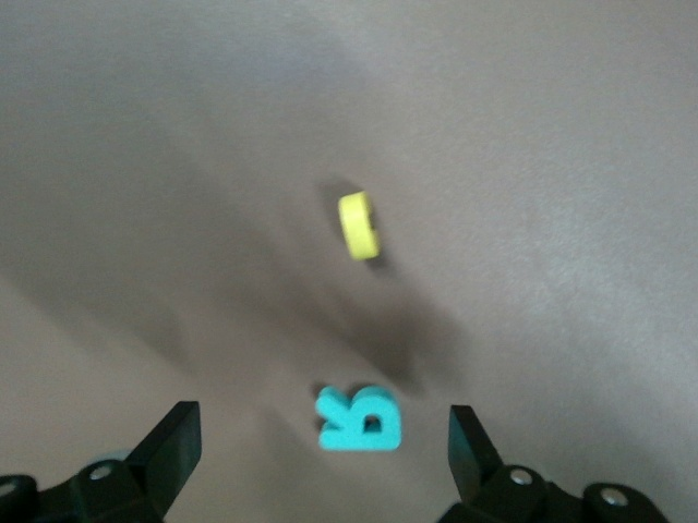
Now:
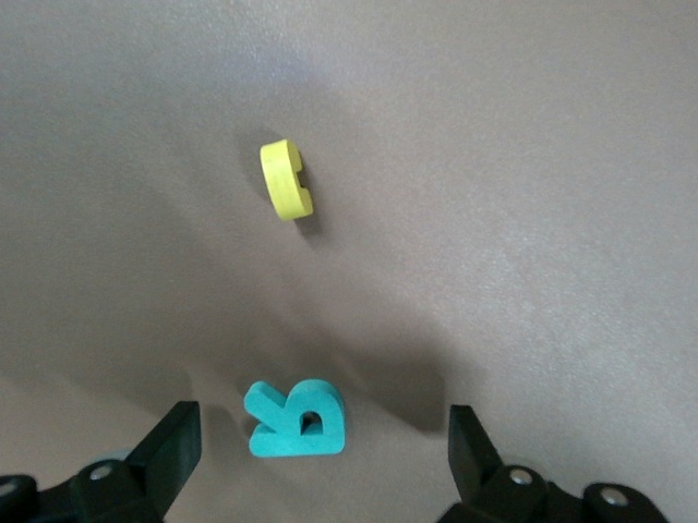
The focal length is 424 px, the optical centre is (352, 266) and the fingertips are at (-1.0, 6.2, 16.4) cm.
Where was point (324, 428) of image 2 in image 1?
[383, 428]
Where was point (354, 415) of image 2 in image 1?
[410, 418]
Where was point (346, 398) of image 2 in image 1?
[402, 403]
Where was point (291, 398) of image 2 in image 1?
[355, 402]
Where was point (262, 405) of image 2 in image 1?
[330, 407]
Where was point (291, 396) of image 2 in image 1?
[355, 400]
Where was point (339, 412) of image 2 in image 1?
[396, 415]
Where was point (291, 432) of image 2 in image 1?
[355, 430]
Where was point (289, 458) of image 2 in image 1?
[352, 451]
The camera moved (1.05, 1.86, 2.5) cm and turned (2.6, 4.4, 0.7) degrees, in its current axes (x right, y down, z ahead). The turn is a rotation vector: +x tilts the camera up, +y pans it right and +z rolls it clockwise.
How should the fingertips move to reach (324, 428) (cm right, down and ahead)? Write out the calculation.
In image 1: (383, 428)
Lens distortion: small
Corrected for the turn = (383, 428) rotated by (-2.6, -4.4, -0.7) degrees = (353, 450)
Disparity in x = 353 - 324 = 29 px
Pixels from centre = 353 - 352 = 1 px
Depth = (focal length × move right - pixels from centre × move ahead) / disparity = (424 × 1.05 - 1 × 2.5) / 29 = (445.2 - 2.5) / 29 = 442.7 / 29 = 15.3 cm
Right of the camera = (x - centre x) × depth / focal length = (324 - 352) × 15.3 / 424 = -1.0 cm
Down from the camera = (y - centre y) × depth / focal length = (428 - 266) × 15.3 / 424 = 5.8 cm
Offset = (right, down, depth) - fingertips = (-1.0, 5.8, 15.3) - (-1.0, 6.2, 16.4) = (0.0, -0.4, -1.1) cm
Would closing now pinch that exact spot? yes
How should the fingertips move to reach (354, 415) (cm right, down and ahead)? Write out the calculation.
In image 1: (410, 418)
Lens distortion: small
Corrected for the turn = (410, 418) rotated by (-2.6, -4.4, -0.7) degrees = (380, 438)
Disparity in x = 380 - 354 = 26 px
Pixels from centre = 380 - 352 = 28 px
Depth = (focal length × move right - pixels from centre × move ahead) / disparity = (424 × 1.05 - 28 × 2.5) / 26 = (445.2 - 70) / 26 = 375.2 / 26 = 14.4 cm
Right of the camera = (x - centre x) × depth / focal length = (354 - 352) × 14.4 / 424 = 0.1 cm
Down from the camera = (y - centre y) × depth / focal length = (415 - 266) × 14.4 / 424 = 5.1 cm
Offset = (right, down, depth) - fingertips = (0.1, 5.1, 14.4) - (-1.0, 6.2, 16.4) = (1.1, -1.1, -2.0) cm
Would closing now pinch that exact spot? maybe
